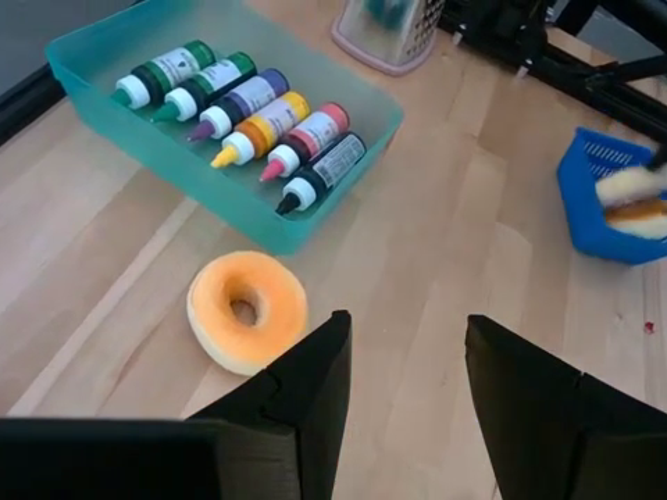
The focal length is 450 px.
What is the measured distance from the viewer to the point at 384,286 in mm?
407

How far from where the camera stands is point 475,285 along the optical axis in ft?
1.419

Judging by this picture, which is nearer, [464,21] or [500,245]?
[500,245]

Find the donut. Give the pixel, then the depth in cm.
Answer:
(246, 309), 35.0 cm

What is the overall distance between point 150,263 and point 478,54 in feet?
1.791

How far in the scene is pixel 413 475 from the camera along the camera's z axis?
32.9 cm

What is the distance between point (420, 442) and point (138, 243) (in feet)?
0.900

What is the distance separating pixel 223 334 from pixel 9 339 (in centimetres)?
14.3

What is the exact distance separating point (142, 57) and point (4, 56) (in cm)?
148.2

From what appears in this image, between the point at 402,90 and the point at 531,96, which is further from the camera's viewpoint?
the point at 531,96

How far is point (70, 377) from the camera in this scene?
0.314m

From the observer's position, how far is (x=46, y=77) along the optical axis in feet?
1.371

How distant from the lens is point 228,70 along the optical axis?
1.483 ft

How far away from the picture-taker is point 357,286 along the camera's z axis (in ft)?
1.317

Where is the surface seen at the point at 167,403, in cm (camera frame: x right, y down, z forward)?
(-11.5, 10.7, 31.9)

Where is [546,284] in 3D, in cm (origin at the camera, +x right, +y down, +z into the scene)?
(22.3, 3.6, 45.4)

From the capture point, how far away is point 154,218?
0.389 meters

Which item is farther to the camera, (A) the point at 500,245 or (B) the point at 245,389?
(A) the point at 500,245
